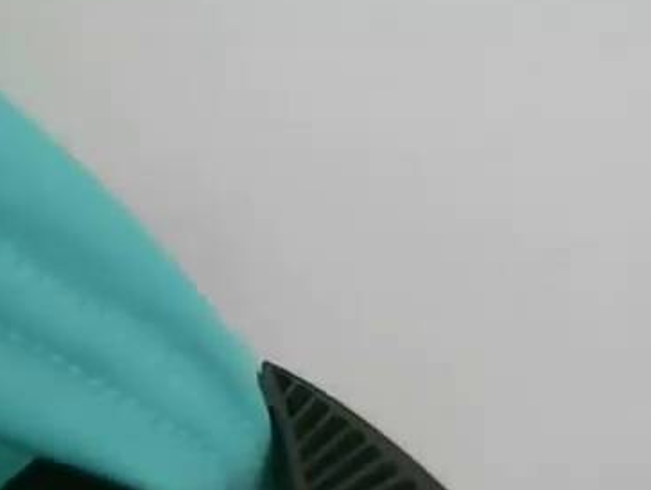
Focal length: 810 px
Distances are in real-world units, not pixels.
> Can you measure the spot at 648,234 to the spot at 296,307? Tell me briefly.
Around 13.7 centimetres.
> Camera distance of the spot at 388,142? Tell me briefly.
Its depth is about 30.2 centimetres.
> how far apart the spot at 121,74 and the spot at 388,142
Tell me briefly.
Approximately 10.7 centimetres.
> Which of these is closer to the viewer: the spot at 296,307 or the spot at 562,87? Tell me briefly.
I'd say the spot at 562,87.
> In this picture, how far from the camera is the spot at 217,47? Tell me briefly.
Approximately 30.0 centimetres.
> How far is the spot at 121,74 from where the picture was taken? Tell me briefly.
The depth is 31.0 centimetres.
> What's the camera's distance to the spot at 648,234? Tell me briefly.
Approximately 29.9 centimetres.
> How far is the spot at 460,117 from me, looking through this camera? Tell me briefly.
29.4 centimetres from the camera.
